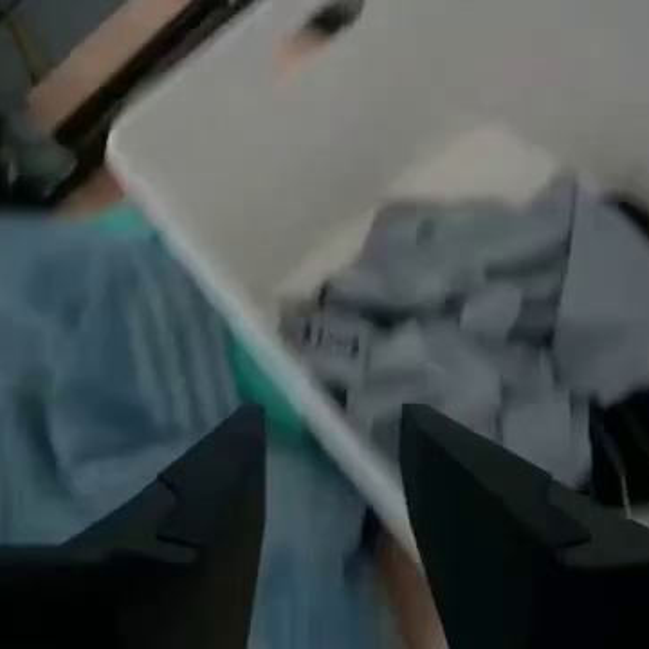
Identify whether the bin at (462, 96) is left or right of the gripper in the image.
Right
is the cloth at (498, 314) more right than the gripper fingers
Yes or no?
Yes
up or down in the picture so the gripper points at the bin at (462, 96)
Up
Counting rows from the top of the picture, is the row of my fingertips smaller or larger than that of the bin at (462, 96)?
Larger
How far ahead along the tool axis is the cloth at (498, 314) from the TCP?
Around 231 millimeters
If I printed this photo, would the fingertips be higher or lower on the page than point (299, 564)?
Higher
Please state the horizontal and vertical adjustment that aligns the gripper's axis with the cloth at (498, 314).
121 millimeters to the right and 58 millimeters down
